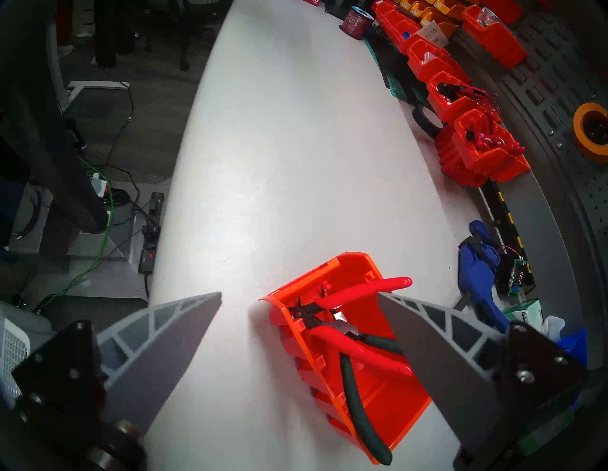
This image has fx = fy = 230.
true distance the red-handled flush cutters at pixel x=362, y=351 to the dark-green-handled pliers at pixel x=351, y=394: 35 millimetres.
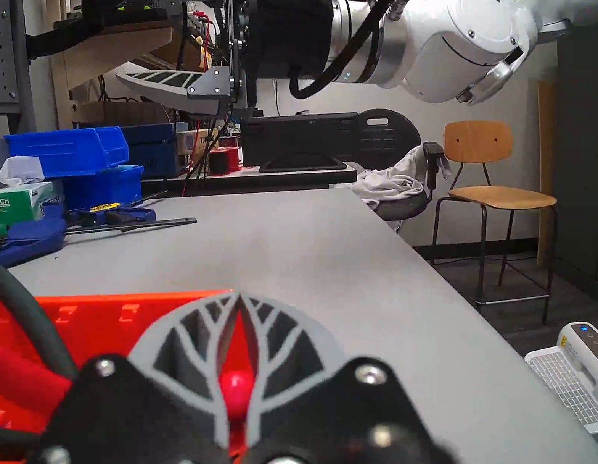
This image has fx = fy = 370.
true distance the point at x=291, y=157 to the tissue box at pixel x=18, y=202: 675 millimetres.
